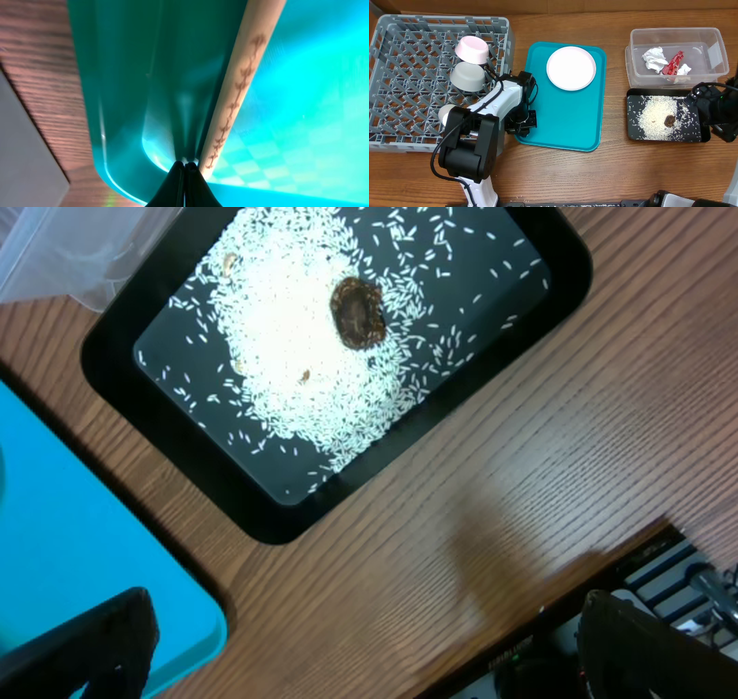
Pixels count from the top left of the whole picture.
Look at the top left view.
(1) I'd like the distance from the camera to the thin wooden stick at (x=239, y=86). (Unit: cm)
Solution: 6.6 cm.
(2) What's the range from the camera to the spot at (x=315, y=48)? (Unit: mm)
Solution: 59 mm.
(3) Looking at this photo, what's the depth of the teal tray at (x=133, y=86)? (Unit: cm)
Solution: 6.9 cm.
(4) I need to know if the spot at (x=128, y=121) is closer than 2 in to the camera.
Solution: No.
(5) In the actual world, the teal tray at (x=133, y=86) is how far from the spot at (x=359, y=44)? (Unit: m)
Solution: 0.075 m.
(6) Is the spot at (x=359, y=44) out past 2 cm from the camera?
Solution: Yes.
